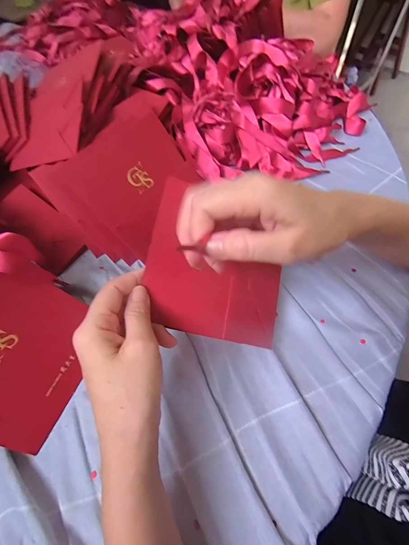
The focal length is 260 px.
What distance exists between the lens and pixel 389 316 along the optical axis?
28.6cm

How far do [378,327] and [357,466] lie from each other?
13.2 centimetres

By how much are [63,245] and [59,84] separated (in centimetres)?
23.0

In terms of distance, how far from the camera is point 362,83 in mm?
1837

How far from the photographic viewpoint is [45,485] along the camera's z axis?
0.229 meters

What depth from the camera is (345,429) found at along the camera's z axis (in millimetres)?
240

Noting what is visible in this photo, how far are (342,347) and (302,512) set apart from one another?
147 millimetres

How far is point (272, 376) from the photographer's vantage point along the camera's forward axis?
26.0 cm

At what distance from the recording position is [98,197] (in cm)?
30.8

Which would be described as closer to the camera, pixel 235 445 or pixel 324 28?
pixel 235 445

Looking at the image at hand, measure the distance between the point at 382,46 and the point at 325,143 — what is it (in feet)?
7.647

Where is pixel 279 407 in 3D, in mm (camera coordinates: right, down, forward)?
(71, 130, 250)

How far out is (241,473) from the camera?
0.733ft

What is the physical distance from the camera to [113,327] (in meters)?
0.186

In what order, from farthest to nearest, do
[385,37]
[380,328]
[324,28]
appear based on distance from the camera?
[385,37] > [324,28] > [380,328]

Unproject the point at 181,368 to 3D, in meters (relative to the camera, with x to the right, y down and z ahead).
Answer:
(-0.025, 0.102, 0.277)

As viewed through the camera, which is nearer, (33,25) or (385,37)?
(33,25)

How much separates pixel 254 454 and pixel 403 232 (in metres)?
0.232

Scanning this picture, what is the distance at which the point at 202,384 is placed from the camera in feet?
0.852

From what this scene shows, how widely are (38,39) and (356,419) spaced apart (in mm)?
1010

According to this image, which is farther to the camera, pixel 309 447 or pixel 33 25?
pixel 33 25

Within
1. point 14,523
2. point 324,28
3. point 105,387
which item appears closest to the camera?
point 105,387

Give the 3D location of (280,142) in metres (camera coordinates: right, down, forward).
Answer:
(0.118, -0.201, 0.409)
